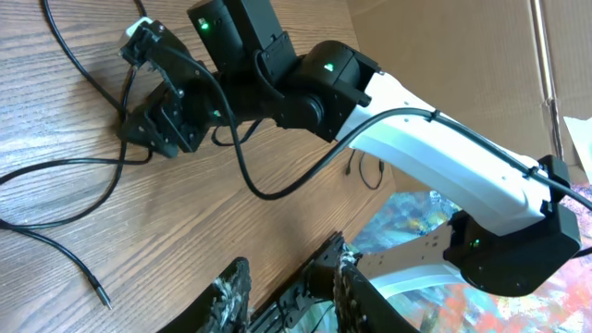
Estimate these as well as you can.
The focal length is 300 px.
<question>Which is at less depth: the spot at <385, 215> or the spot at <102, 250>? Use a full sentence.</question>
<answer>Between the spot at <102, 250> and the spot at <385, 215>, the nearer to the camera turns out to be the spot at <102, 250>.</answer>
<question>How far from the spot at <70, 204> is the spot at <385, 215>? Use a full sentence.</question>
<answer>As the crow flies, the spot at <385, 215> to the spot at <70, 204> is 97.6 cm.</answer>
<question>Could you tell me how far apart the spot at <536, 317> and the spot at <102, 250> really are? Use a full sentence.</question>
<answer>The straight-line distance between the spot at <536, 317> and the spot at <102, 250> is 117.3 cm.</answer>
